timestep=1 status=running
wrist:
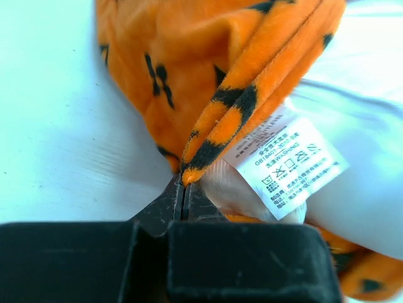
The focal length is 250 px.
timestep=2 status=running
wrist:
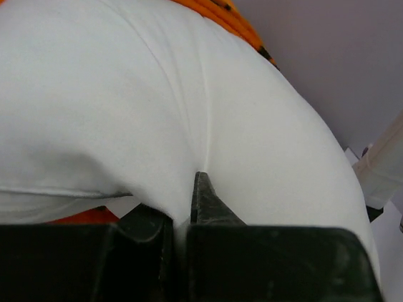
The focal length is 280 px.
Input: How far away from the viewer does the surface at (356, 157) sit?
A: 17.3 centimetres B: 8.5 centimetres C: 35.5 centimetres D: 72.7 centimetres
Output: D
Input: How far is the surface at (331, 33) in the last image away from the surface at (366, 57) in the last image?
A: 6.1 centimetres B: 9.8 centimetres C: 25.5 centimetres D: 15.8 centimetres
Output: B
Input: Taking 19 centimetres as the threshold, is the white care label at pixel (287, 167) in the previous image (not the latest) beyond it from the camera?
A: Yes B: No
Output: B
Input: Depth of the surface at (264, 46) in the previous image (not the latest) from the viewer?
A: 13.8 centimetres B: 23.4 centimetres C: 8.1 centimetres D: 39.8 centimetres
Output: A
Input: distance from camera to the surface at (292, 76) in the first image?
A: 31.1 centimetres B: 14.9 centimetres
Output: B
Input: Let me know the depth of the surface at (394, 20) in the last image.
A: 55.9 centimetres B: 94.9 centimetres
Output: A
